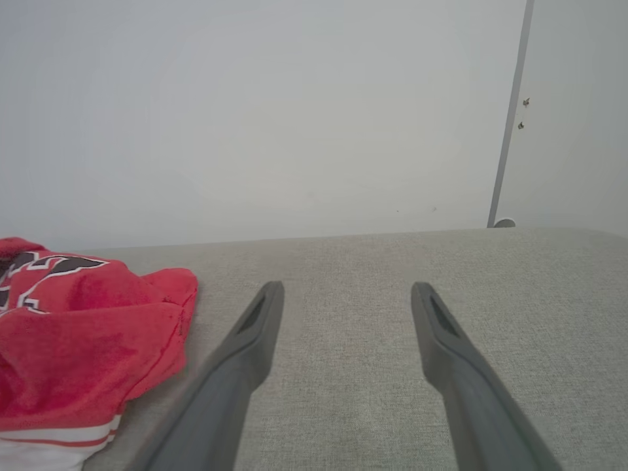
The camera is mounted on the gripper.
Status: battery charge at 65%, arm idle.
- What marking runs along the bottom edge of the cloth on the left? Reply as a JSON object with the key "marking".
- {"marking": "white and red stripes"}
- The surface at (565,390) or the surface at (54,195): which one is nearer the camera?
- When the surface at (565,390) and the surface at (54,195) are compared by distance to the camera, the closer is the surface at (565,390).
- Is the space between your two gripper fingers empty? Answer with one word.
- Yes
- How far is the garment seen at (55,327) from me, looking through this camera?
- Looking through the camera, the garment seen at (55,327) is about 189 mm away.
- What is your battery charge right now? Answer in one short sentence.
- My battery charge is at 65%.
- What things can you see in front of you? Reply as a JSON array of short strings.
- ["red cloth", "grey surface", "pale wall", "gripper fingers"]
